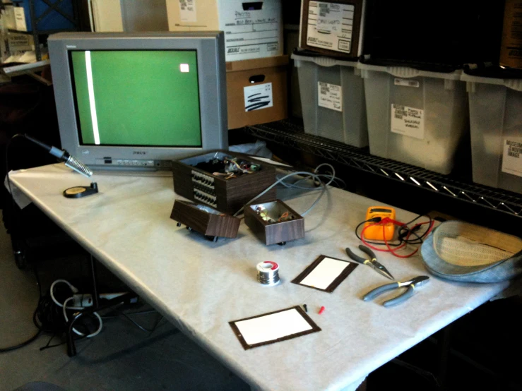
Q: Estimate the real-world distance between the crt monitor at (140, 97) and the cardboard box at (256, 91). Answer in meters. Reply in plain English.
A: The distance separating the crt monitor at (140, 97) and the cardboard box at (256, 91) is roughly 0.55 m.
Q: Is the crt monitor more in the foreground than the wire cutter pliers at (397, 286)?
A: Nope
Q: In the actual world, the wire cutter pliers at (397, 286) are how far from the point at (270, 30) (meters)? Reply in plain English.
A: The straight-line distance between the wire cutter pliers at (397, 286) and the point at (270, 30) is 1.50 m.
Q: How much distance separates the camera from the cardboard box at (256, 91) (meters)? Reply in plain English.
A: From the lens, the cardboard box at (256, 91) is about 3.42 m away.
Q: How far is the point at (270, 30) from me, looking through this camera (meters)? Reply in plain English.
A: In this image, the depth of the point at (270, 30) is roughly 3.40 m.
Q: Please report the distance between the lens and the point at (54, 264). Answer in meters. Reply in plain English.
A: The depth at the point at (54, 264) is 4.29 m.
